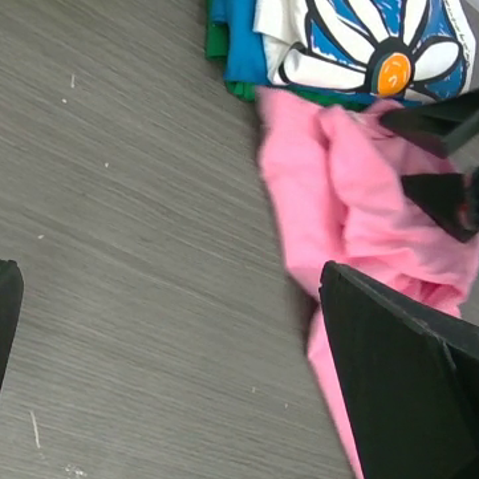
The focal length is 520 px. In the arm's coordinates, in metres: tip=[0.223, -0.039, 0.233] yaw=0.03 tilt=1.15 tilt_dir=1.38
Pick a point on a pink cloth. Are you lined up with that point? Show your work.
Pink cloth: at (332, 166)
Going straight down, the gripper lands at: (24, 306)
Error right in the picture ~ 0.253 m
Error up in the picture ~ 0.124 m
Picture right, in the arm's axes = (cos(yaw), sin(yaw)) = (cos(0.03), sin(0.03)) = (1.000, 0.030)
Picture up, in the arm's axes = (-sin(yaw), cos(yaw)) = (-0.030, 1.000)
Move = error right * picture right + error up * picture up = 0.253 * (1.000, 0.030) + 0.124 * (-0.030, 1.000) = (0.249, 0.132) m
New position = tip + move = (0.223, -0.039) + (0.249, 0.132) = (0.472, 0.093) m
Distance to move = sqrt(0.249**2 + 0.132**2) = 0.282 m
Lined up (within 0.02 m)? 0.282 >= 0.02, so no
